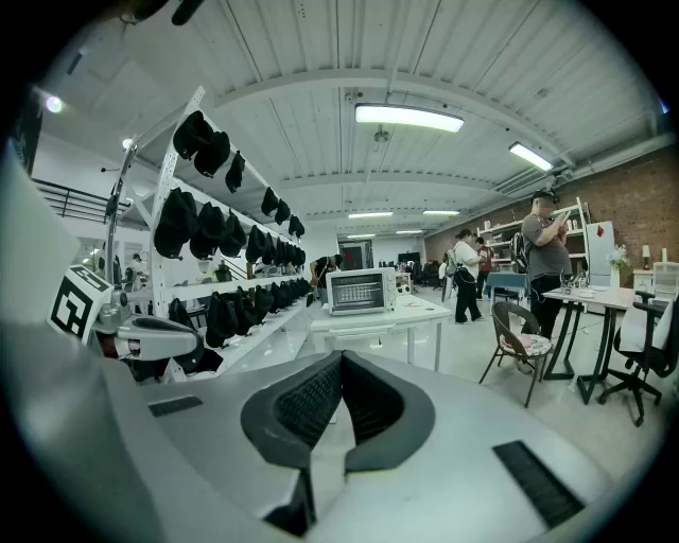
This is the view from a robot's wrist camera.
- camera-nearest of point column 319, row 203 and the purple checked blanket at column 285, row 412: no purple checked blanket in view
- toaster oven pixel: column 360, row 292
